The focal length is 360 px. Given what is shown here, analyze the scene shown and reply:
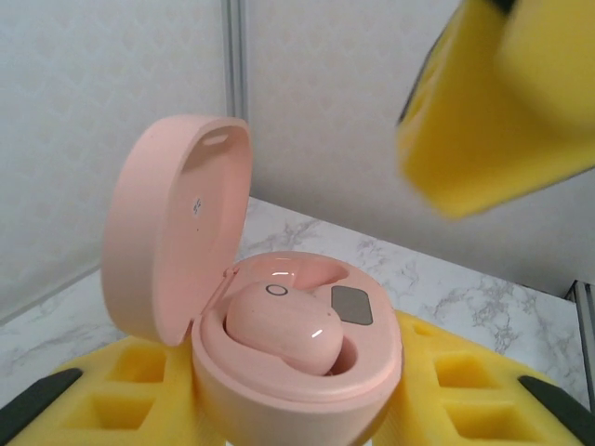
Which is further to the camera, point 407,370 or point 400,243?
point 400,243

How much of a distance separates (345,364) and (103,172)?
0.631 m

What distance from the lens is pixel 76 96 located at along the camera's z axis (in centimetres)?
51.6

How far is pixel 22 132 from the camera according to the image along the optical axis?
47.1 cm

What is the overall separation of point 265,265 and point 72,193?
57.5cm

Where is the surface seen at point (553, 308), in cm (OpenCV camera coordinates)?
(41.2, 13.7, 57.3)

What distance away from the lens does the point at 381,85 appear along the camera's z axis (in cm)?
66.1

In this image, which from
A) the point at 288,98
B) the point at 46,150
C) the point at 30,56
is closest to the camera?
the point at 30,56

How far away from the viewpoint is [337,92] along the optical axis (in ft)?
2.321

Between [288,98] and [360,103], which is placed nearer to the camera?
[360,103]

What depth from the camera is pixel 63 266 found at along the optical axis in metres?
0.583

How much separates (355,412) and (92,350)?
0.512 m

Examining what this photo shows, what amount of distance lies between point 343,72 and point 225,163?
664 mm

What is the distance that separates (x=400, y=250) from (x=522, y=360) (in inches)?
10.64

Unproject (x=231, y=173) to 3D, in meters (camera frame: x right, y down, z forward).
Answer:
(-0.016, -0.012, 0.092)

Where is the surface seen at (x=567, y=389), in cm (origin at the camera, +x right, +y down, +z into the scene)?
(33.8, 20.8, 44.7)

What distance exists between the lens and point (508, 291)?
0.601 m

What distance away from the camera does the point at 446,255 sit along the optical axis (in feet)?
2.432

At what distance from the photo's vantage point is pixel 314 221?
2.514 ft

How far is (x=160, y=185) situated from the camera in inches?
1.87

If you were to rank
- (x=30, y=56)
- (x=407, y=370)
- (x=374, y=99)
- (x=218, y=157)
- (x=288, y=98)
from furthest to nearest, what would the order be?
(x=288, y=98), (x=374, y=99), (x=30, y=56), (x=218, y=157), (x=407, y=370)

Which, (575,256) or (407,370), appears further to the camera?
(575,256)
